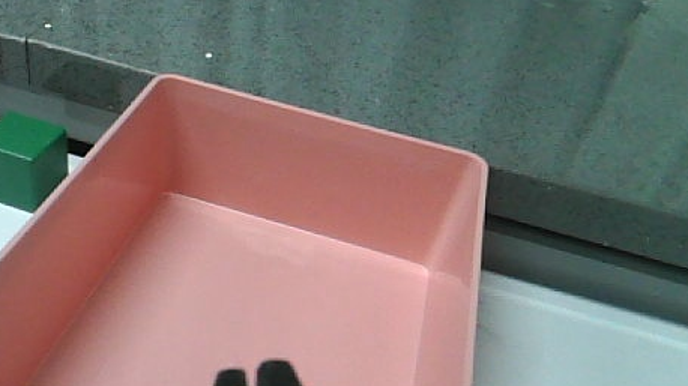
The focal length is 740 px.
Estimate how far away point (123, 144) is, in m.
0.483
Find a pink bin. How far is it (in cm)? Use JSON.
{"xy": [235, 229], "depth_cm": 56.0}
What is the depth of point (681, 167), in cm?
54.5
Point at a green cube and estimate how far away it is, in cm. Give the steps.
Location: (21, 153)
Edge pixels: (5, 204), (32, 118)
Size in pixels = sqrt((32 - 5)**2 + (204 - 118)**2) = 90 px
Actual size ~ 6.7 cm
Distance = focal length * actual size / size in pixels = 740 * 6.7 / 90 = 55.1 cm
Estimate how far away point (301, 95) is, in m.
0.553
